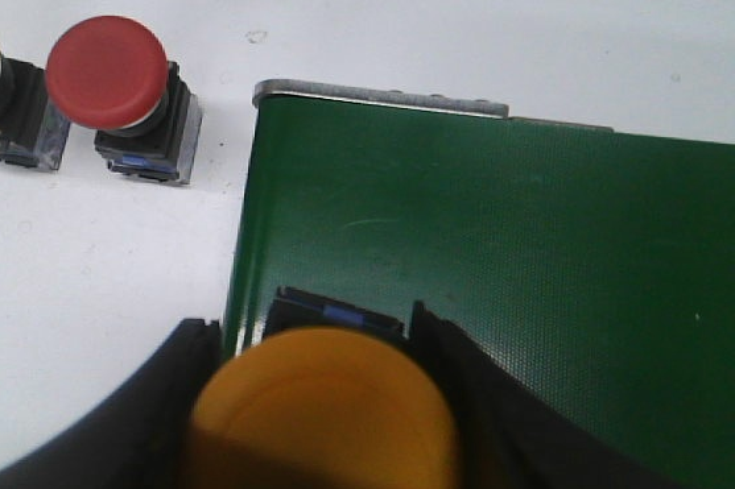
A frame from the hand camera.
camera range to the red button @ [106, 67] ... 20.9cm.
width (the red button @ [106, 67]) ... 3.8cm.
